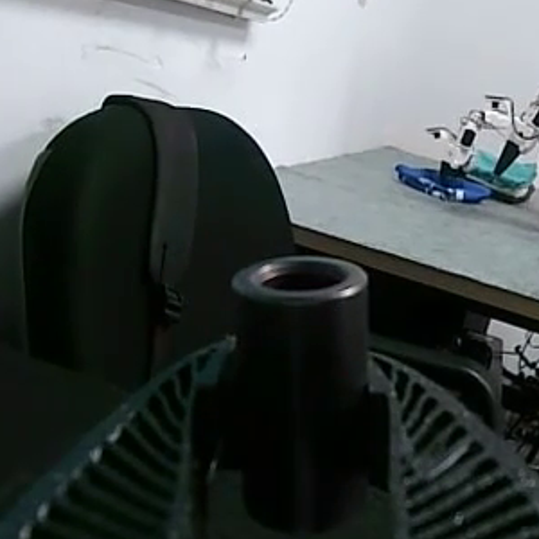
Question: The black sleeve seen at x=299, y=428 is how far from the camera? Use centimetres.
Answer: Around 11.7 centimetres.

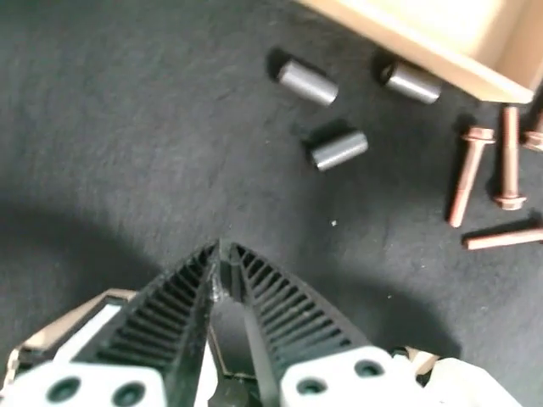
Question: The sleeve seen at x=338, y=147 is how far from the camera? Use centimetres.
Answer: Around 24.8 centimetres.

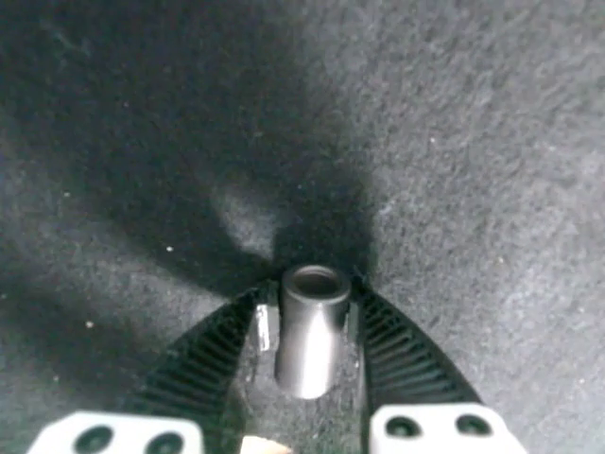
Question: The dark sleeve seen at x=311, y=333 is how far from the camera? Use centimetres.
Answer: Around 11.7 centimetres.

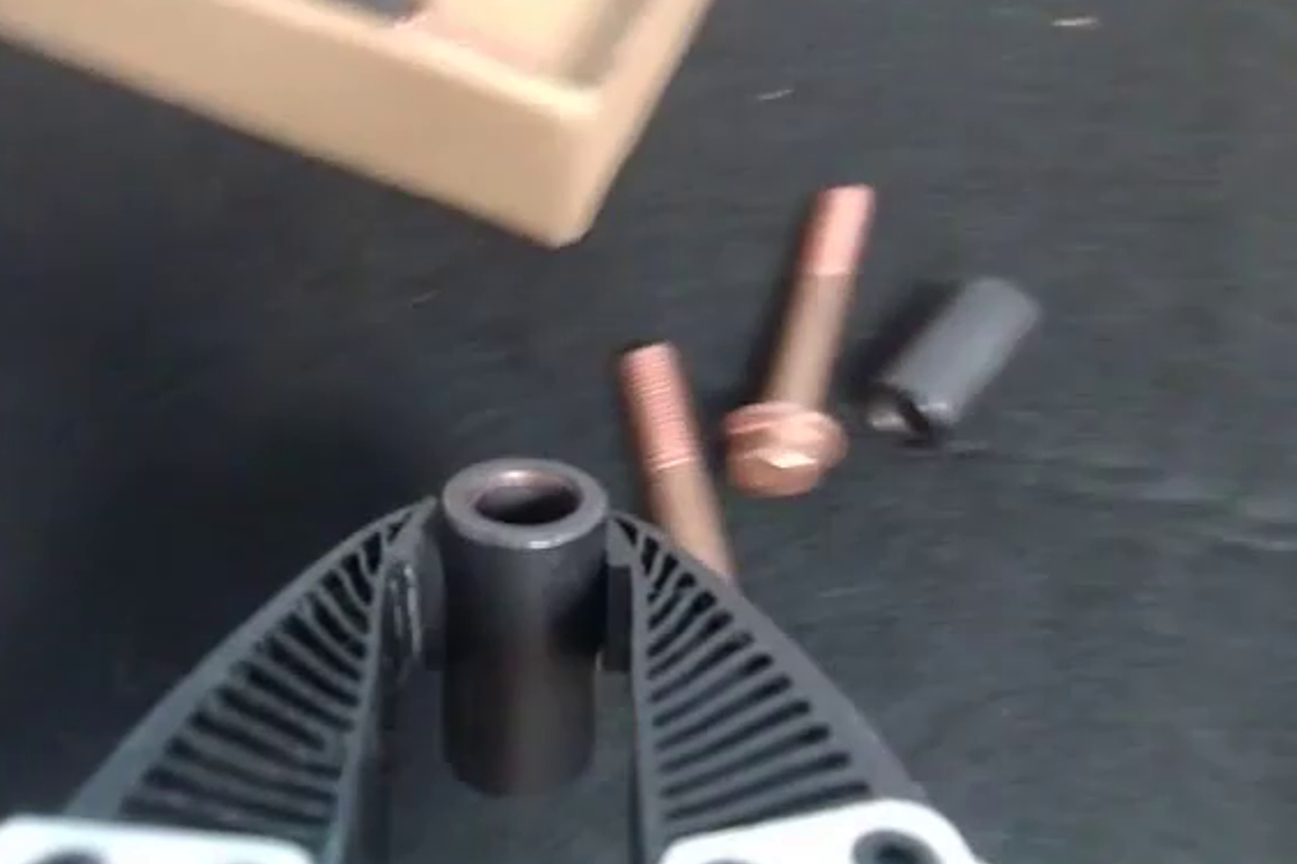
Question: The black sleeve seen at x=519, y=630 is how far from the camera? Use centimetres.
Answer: Around 12.1 centimetres.

